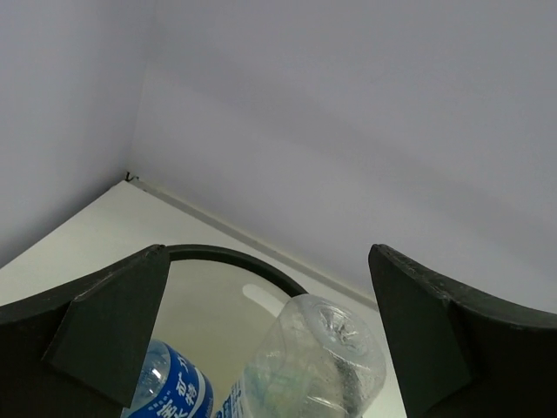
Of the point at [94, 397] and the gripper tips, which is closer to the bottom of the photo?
The point at [94, 397] is nearer the bottom of the photo than the gripper tips.

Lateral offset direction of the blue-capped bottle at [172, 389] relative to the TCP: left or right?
My answer: left.

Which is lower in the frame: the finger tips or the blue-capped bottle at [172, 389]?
The blue-capped bottle at [172, 389] is lower in the frame.

